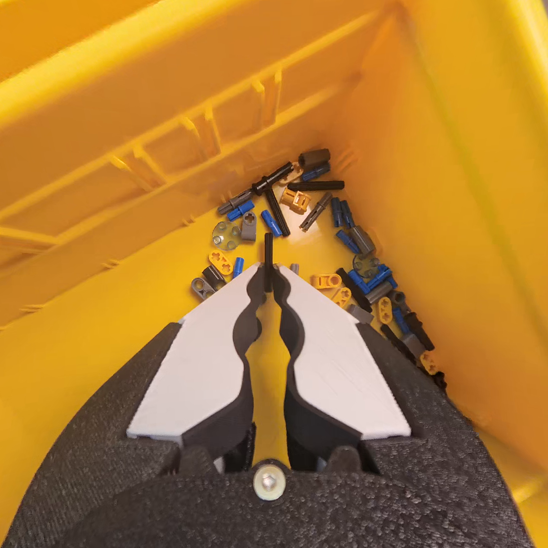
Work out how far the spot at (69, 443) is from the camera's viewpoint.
Approximately 2.3 inches
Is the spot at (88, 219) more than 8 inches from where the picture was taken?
No
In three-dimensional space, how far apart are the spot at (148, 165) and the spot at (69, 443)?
Approximately 3.1 inches
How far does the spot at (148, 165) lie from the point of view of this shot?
Approximately 3.7 inches
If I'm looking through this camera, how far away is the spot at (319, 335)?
Approximately 3.5 inches
